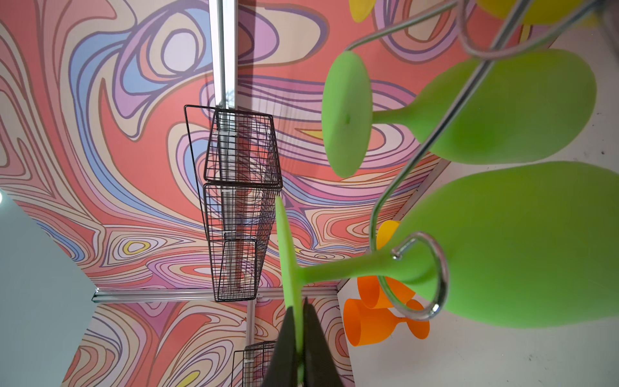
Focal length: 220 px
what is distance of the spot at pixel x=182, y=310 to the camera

It's 85.5 centimetres away.

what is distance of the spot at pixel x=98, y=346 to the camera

It's 74.3 centimetres away.

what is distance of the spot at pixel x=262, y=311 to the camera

It's 90.7 centimetres away.

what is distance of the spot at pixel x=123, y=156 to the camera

It's 44.2 centimetres away.

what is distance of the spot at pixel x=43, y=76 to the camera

It's 33.1 centimetres away.

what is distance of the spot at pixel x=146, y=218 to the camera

It's 58.3 centimetres away.

